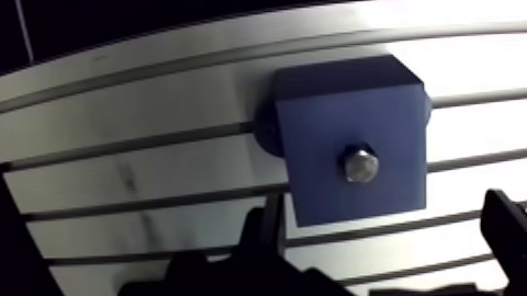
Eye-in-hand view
Of the blue block at 351,103 and the metal bolt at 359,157, which is physically wider?
Answer:
the blue block
With respect to the picture, does the metal bolt head down or up to reach the blue block at 351,103?
Answer:
up
